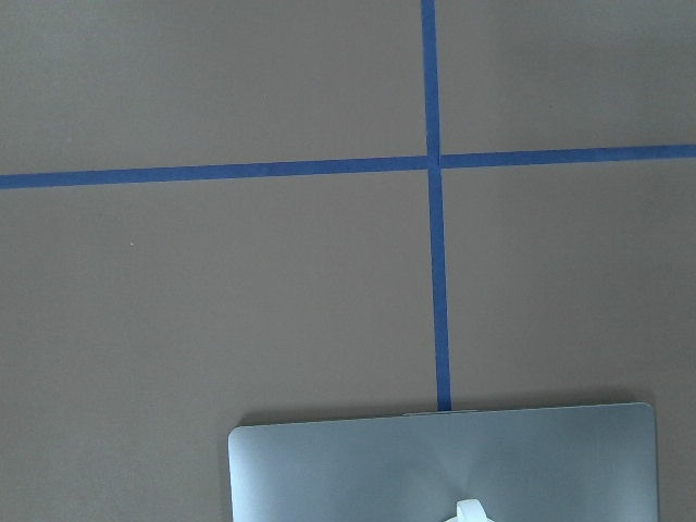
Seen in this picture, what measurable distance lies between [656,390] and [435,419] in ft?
0.540

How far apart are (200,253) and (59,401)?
15.0cm

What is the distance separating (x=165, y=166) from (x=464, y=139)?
21.7 centimetres

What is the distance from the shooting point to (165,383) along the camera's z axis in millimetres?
369

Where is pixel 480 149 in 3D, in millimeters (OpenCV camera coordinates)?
(95, -83, 365)

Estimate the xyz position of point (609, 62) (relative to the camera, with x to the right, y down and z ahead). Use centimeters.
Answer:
(18.8, -14.5, 36.3)

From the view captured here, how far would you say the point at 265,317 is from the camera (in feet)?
1.208

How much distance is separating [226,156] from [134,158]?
0.067 metres

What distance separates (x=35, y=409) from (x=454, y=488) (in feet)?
1.016

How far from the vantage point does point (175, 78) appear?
0.364 m

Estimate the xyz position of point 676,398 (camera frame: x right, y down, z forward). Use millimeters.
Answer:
(241, 99, 370)

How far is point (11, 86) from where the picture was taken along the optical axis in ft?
1.193

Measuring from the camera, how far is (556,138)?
0.365 metres

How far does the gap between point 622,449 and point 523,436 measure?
7.2cm

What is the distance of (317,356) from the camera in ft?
1.211

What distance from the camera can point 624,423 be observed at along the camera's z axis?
0.360 meters

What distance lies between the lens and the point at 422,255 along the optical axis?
36.7 cm

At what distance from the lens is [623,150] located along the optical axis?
1.198ft
